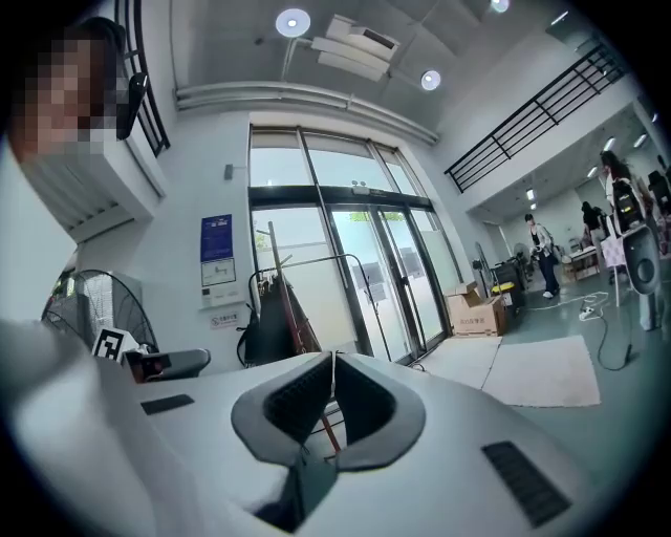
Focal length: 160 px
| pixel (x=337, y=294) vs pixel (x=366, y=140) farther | pixel (x=366, y=140) |
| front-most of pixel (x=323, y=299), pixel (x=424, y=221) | pixel (x=323, y=299) |
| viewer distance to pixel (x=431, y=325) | 216 cm |
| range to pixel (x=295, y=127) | 244 cm |
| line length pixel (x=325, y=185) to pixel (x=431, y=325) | 273 cm |
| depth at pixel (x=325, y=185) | 224 cm |
